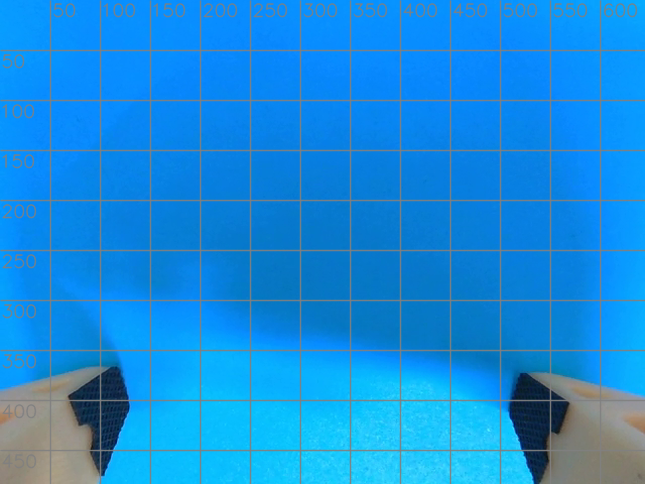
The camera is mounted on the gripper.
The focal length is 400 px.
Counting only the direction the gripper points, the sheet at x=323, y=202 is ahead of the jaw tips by 10 millimetres.
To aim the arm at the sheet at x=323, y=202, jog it 1 millimetre to the right and 43 millimetres up.
